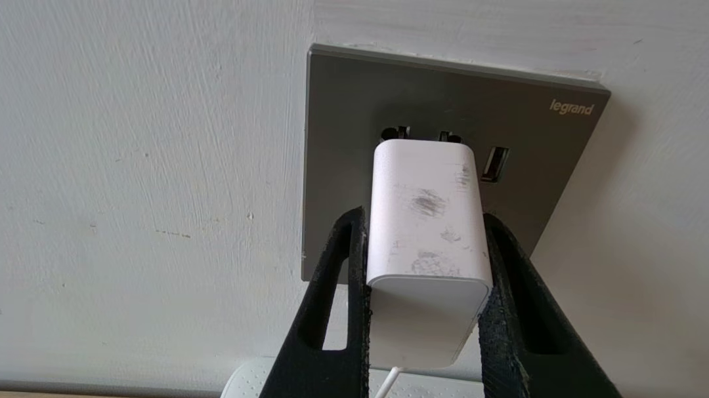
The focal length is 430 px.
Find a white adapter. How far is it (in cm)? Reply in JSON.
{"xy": [424, 216], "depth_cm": 10.5}
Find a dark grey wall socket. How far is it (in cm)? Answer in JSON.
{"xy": [348, 131], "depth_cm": 13.0}
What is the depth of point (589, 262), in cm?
17.9
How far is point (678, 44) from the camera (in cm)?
12.2
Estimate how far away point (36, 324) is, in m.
0.205
